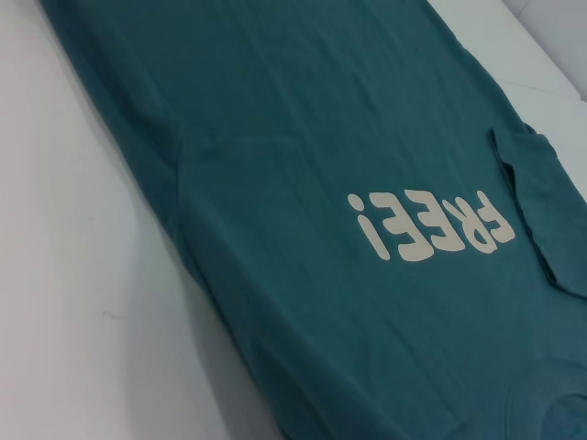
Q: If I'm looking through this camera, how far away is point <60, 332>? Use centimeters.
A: 21.2 cm
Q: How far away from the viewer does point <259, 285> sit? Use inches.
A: 9.9 in
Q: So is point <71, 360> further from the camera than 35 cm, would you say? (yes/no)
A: No
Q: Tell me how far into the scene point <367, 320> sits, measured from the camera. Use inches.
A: 11.7 in
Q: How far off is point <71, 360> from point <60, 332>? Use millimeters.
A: 12 mm
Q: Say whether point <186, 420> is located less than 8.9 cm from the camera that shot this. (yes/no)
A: No
